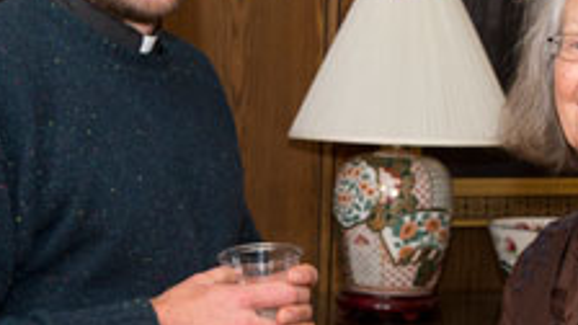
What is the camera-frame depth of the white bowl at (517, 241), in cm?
362.5
